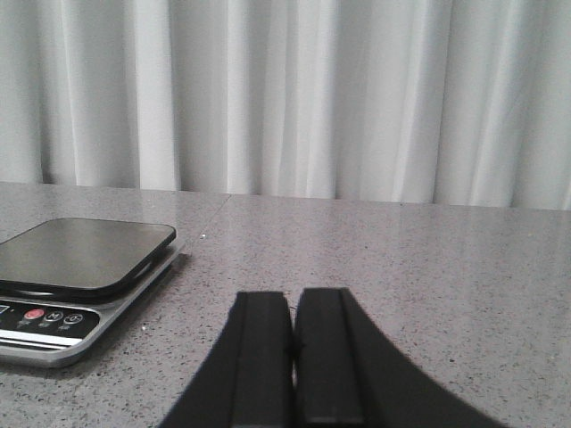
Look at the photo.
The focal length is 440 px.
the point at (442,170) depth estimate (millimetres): 713
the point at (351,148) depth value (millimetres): 714
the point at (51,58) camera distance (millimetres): 721
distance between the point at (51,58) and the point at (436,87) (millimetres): 614
